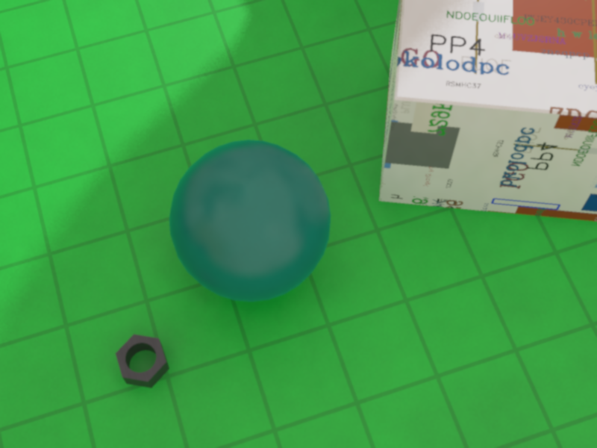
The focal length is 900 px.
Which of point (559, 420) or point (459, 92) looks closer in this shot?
point (459, 92)

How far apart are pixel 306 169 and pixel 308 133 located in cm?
6.2

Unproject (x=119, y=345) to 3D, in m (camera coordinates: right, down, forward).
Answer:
(-0.065, 0.044, 0.329)

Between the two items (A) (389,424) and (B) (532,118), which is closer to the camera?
(B) (532,118)

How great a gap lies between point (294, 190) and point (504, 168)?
7.8 cm

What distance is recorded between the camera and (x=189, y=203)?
299 millimetres

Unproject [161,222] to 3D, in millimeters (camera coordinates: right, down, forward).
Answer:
(-53, -1, 351)

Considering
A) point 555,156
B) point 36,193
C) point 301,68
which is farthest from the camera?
point 301,68

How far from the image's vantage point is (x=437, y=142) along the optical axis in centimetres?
31.0

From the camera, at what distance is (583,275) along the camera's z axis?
33.9 centimetres

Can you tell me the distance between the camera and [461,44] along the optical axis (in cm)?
29.9

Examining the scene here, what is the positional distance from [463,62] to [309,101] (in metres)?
0.09

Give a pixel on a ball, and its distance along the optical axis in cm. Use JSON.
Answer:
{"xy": [250, 220], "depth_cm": 29.1}

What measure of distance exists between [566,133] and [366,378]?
109mm

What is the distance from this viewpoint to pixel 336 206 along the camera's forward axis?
1.159ft

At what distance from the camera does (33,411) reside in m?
0.32

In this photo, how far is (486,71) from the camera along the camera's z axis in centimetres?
29.4

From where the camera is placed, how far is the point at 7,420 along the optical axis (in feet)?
1.04
